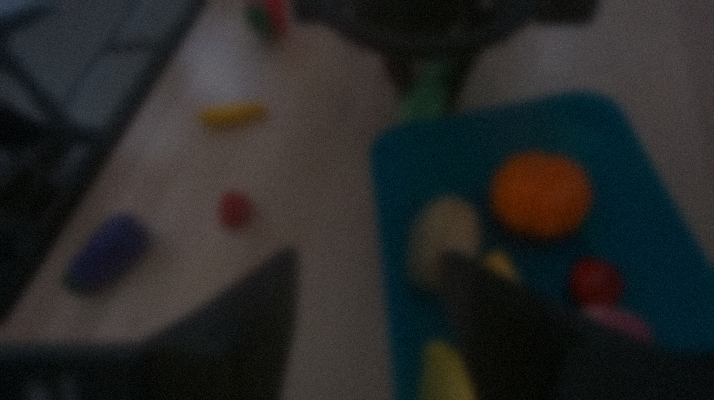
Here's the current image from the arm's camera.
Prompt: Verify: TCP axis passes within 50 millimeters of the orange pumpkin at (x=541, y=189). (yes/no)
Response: No.

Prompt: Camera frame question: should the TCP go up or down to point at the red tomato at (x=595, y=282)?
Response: Down.

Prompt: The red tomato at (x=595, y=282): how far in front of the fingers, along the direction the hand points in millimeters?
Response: 78 millimeters.

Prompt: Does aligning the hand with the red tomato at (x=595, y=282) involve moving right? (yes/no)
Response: Yes.

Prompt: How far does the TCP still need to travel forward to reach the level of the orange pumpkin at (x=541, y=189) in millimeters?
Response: 106 millimeters.

